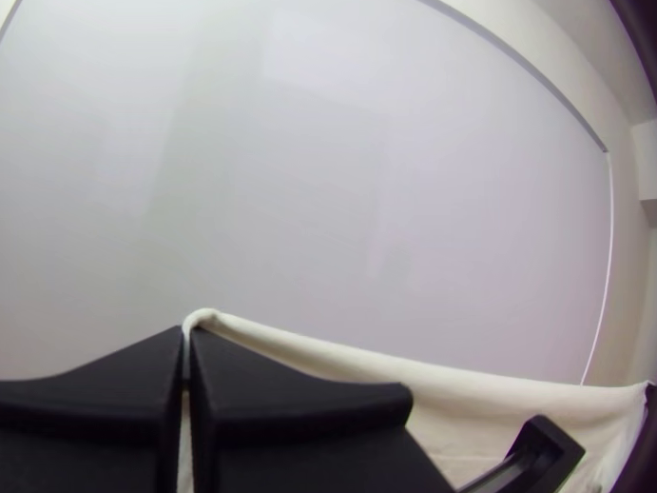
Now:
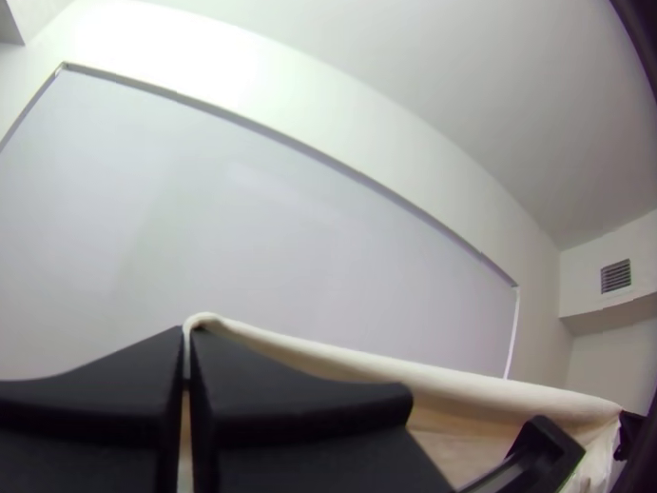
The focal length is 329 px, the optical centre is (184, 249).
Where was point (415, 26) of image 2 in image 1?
out of view
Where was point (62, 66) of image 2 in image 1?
out of view
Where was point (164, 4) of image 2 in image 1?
out of view
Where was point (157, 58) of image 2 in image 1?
out of view
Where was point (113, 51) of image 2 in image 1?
out of view
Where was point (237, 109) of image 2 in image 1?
out of view
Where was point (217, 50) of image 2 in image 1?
out of view
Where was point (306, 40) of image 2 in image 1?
out of view
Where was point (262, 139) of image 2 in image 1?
out of view
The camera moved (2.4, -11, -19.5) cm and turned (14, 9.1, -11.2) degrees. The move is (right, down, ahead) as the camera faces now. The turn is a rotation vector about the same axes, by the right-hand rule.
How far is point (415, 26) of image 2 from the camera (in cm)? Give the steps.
In image 1: out of view, so can't triangulate
Depth by eye ≈ 65.7 cm
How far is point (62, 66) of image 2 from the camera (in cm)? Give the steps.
In image 1: out of view, so can't triangulate
Depth by eye ≈ 89.2 cm
